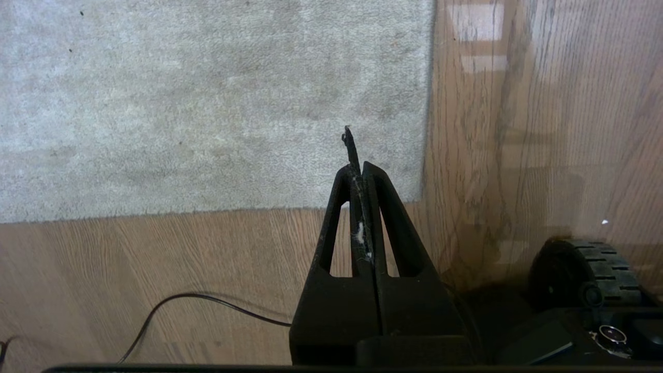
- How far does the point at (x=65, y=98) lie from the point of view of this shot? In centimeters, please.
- I'd say 44.3 cm.
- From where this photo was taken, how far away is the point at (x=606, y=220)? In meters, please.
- Somewhere near 0.503 m.
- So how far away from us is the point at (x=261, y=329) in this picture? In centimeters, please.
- Roughly 61.2 cm from the viewpoint.
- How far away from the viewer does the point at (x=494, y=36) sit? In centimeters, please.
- 40.3 cm.
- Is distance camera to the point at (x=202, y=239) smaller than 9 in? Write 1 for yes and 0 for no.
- 0
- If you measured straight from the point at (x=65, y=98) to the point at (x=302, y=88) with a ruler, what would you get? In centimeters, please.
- Around 31.9 cm, point to point.
